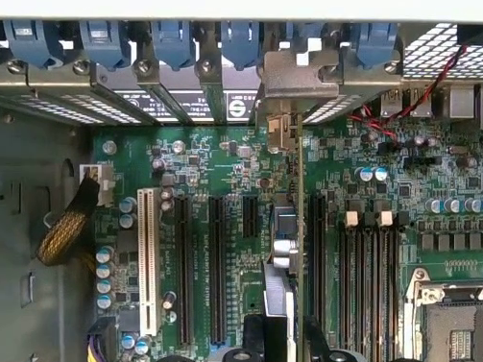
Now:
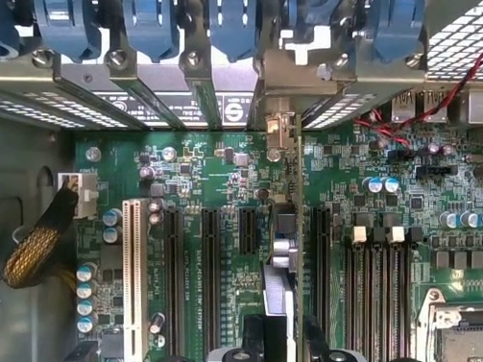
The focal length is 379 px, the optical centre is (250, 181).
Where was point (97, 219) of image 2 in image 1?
[113, 207]
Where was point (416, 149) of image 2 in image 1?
[403, 141]
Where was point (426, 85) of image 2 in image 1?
[411, 83]
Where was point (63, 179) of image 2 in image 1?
[85, 170]
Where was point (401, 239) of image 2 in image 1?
[390, 223]
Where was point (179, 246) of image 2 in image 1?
[188, 230]
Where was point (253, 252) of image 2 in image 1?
[255, 235]
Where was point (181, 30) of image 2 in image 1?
[197, 42]
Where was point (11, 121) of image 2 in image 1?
[40, 118]
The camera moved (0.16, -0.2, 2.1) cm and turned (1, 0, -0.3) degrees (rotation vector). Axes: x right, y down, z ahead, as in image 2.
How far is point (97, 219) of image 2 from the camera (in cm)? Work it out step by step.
In image 1: (113, 207)
Lens distortion: small
Corrected for the turn = (113, 207) rotated by (-1, 0, 0.3) degrees = (113, 213)
Shift in x = 113 - 97 = 16 px
Pixels from centre = 113 - 250 = -137 px
Depth = (focal length · move right - pixels from centre · move ahead) / shift = (379 · 0.16 - (-137) · 2.1) / 16 = (60.64 - (-287.7)) / 16 = 348.34 / 16 = 21.8 cm
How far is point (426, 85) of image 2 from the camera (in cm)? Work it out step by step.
In image 1: (411, 83)
Lens distortion: small
Corrected for the turn = (411, 83) rotated by (-1, 0, 0.3) degrees = (411, 91)
Shift in x = 411 - 426 = -15 px
Pixels from centre = 411 - 250 = 161 px
Depth = (focal length · move right - pixels from centre · move ahead) / shift = (379 · 0.16 - 161 · 2.1) / (-15) = (60.64 - 338.1) / (-15) = -277.46 / (-15) = 18.5 cm
